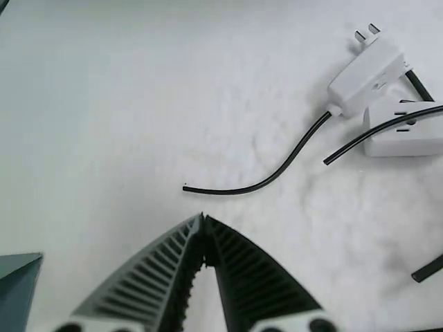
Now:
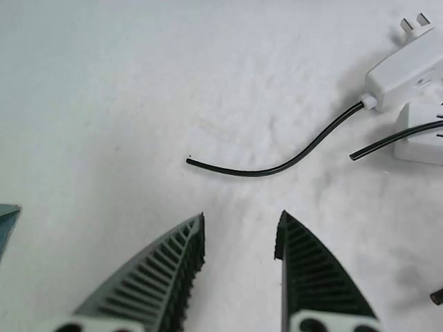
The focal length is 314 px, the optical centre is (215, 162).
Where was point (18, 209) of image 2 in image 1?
[40, 256]
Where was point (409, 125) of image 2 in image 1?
[371, 126]
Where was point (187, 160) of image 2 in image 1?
[184, 187]
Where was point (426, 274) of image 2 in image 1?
[411, 258]
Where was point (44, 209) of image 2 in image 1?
[64, 252]
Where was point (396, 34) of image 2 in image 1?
[353, 45]
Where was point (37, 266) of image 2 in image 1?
[65, 304]
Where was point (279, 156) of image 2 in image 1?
[264, 171]
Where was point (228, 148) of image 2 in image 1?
[218, 171]
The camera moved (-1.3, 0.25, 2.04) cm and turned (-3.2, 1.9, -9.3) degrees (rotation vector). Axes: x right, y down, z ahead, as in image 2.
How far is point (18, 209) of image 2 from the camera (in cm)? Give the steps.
Match in image 1: (40, 256)
Lens distortion: small
Without the rotation = (40, 256) rotated by (3.2, -1.9, 9.3) degrees = (17, 209)
Parallax in x = 17 - 18 = -1 px, too small to triangulate
Depth by eye ~ 19.3 cm
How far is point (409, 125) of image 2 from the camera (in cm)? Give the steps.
Match in image 1: (371, 126)
Lens distortion: small
Without the rotation = (371, 126) rotated by (3.2, -1.9, 9.3) degrees = (364, 134)
Parallax in x = 364 - 409 = -45 px
Pixels from centre = 364 - 215 = 149 px
Depth = (focal length * move right - pixels from centre * move ahead) / parallax = (314 * (-1.3) - 149 * 2.04) / (-45) = (-408.2 - 303.96) / (-45) = -712.16 / (-45) = 15.8 cm
